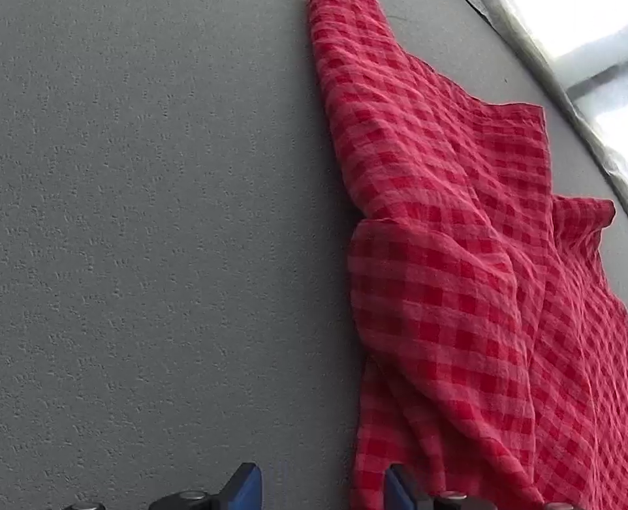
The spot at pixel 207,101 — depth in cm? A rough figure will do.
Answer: 24
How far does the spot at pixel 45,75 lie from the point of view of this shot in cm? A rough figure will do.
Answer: 20
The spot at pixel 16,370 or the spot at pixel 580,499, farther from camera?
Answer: spot at pixel 580,499
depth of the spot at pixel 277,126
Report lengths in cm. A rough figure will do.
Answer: 26
